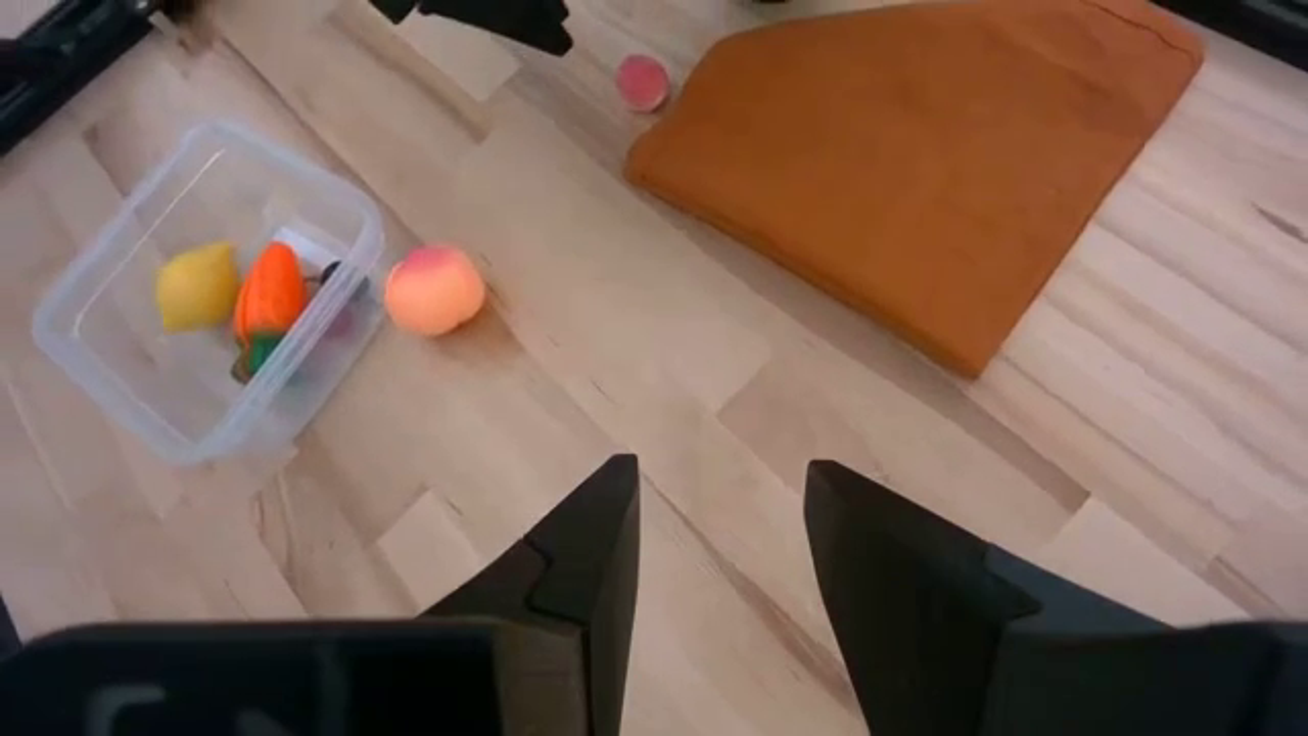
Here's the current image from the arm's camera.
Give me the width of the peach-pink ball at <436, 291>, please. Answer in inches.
2.1 inches.
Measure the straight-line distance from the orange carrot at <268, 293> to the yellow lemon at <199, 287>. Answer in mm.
59 millimeters.
